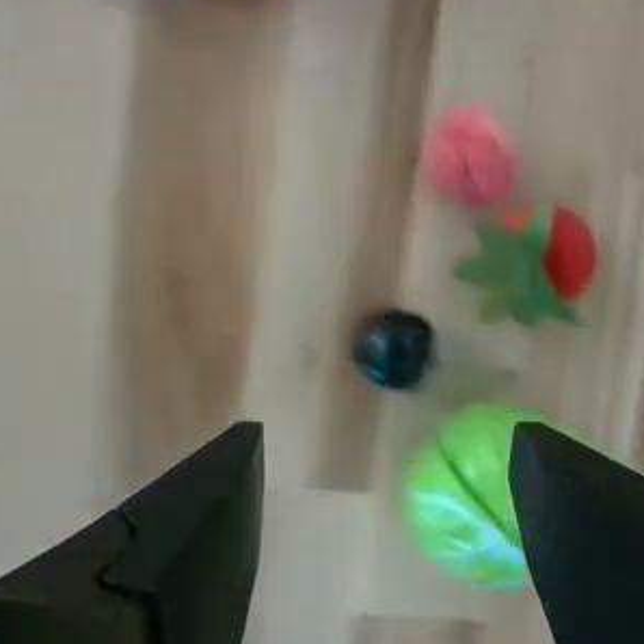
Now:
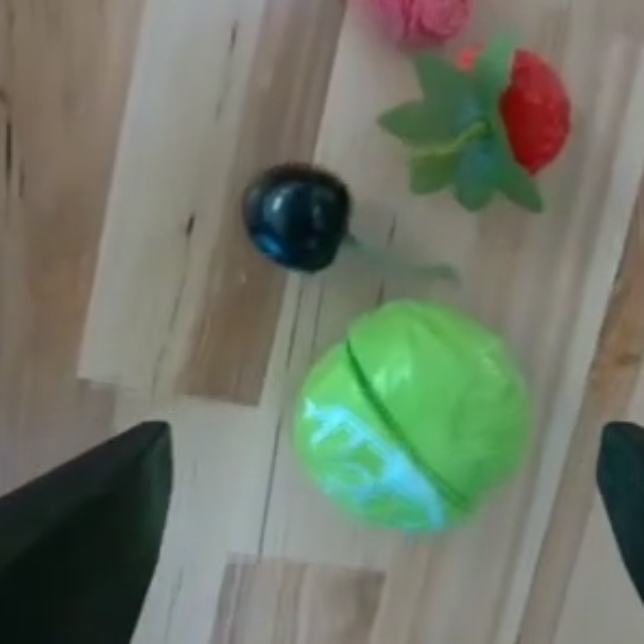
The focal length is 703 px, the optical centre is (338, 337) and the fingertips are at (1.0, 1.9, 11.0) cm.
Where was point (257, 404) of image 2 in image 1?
[369, 489]
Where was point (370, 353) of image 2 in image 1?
[459, 448]
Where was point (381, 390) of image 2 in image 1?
[472, 477]
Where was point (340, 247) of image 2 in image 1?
[425, 367]
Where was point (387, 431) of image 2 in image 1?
[480, 508]
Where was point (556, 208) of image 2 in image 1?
[593, 316]
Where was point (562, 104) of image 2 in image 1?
[590, 246]
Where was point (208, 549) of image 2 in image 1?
[341, 609]
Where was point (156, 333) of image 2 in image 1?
[290, 441]
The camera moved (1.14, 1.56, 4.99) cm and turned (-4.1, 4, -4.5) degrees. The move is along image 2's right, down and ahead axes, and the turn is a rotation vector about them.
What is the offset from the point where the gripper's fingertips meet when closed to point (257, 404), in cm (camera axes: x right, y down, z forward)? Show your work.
In image 1: (369, 489)
Lens distortion: small
With the camera's turn undone = (369, 489) rotated by (4.1, -4, 4.5) degrees = (310, 437)
Parallax in x = 310 - 257 = 53 px
Pixels from centre = 310 - 338 = -28 px
Depth = (focal length · move right - pixels from centre · move ahead) / parallax = (703 · 1.14 - (-28) · 4.99) / 53 = (801.42 - (-139.72)) / 53 = 941.14 / 53 = 17.8 cm
Right of the camera = (x - centre x) · depth / focal length = (257 - 338) · 17.8 / 703 = -2.1 cm
Down from the camera = (y - centre y) · depth / focal length = (404 - 337) · 17.8 / 703 = 1.7 cm
Offset = (right, down, depth) - fingertips = (-2.1, 1.7, 17.8) - (1.0, 1.9, 11.0) = (-3.1, -0.2, 6.8) cm
Would closing now pinch that exact spot? no
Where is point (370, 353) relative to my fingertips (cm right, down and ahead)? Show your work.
In image 1: (459, 448)
Lens distortion: small
With the camera's turn undone = (459, 448) rotated by (4.1, -4, 4.5) degrees = (401, 403)
Parallax in y = 403 - 353 = 50 px
Pixels from centre = 403 - 337 = 66 px
Depth = (focal length · move down - pixels from centre · move ahead) / parallax = (703 · 1.56 - 66 · 4.99) / 50 = (1096.68 - 329.34) / 50 = 767.34 / 50 = 15.3 cm
Right of the camera = (x - centre x) · depth / focal length = (370 - 338) · 15.3 / 703 = 0.7 cm
Down from the camera = (y - centre y) · depth / focal length = (353 - 337) · 15.3 / 703 = 0.3 cm
Offset = (right, down, depth) - fingertips = (0.7, 0.3, 15.3) - (1.0, 1.9, 11.0) = (-0.3, -1.6, 4.3) cm
Would closing now pinch that exact spot? no
